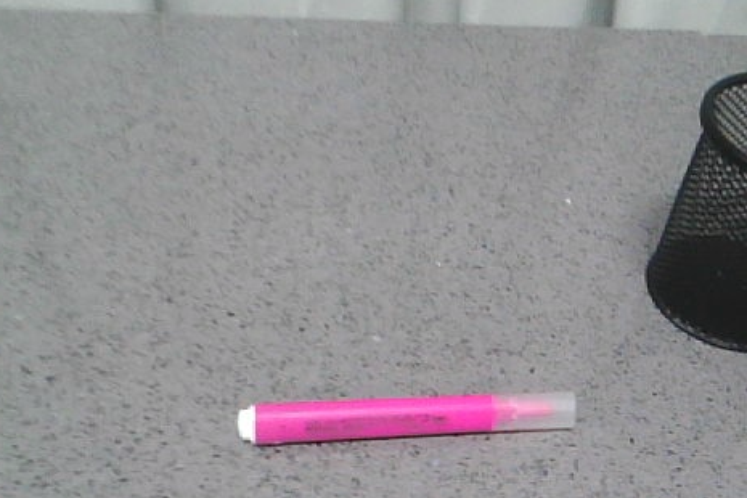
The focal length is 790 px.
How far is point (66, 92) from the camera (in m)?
0.440
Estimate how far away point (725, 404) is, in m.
0.352
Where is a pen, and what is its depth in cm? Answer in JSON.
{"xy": [360, 418], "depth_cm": 30.5}
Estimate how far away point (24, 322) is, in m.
0.332
